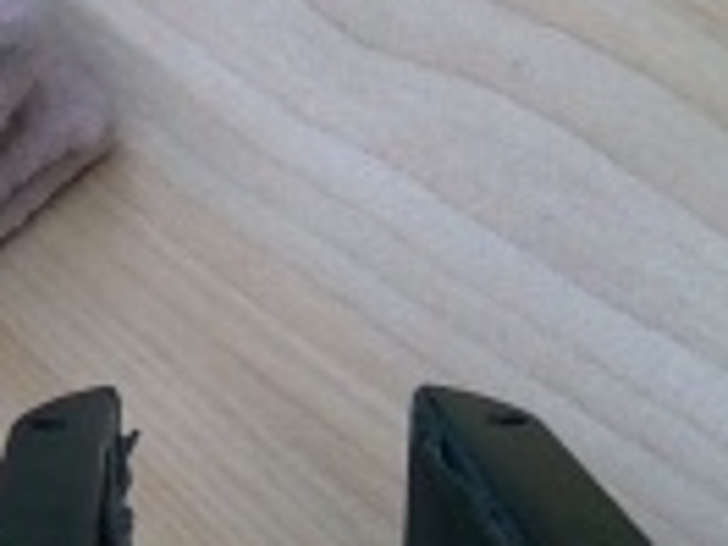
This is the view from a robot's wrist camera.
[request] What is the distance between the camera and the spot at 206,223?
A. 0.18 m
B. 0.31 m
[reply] A
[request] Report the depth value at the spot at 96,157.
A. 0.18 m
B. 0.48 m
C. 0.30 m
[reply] A
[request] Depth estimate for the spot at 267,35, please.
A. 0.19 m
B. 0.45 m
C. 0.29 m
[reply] A
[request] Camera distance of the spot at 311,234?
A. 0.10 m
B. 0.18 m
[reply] B
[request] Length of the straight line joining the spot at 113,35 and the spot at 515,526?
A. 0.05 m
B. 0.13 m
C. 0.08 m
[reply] B
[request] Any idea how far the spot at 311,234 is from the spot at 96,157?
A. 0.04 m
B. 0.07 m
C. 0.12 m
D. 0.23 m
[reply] A
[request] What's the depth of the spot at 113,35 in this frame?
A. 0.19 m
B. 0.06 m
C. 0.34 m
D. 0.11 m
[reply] A
